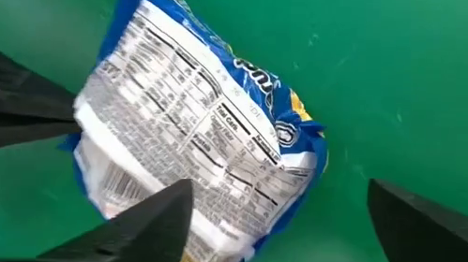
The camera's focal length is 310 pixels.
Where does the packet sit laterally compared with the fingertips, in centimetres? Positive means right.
-3.7
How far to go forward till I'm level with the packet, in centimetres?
2.2
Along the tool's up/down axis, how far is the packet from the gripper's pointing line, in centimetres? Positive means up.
0.7
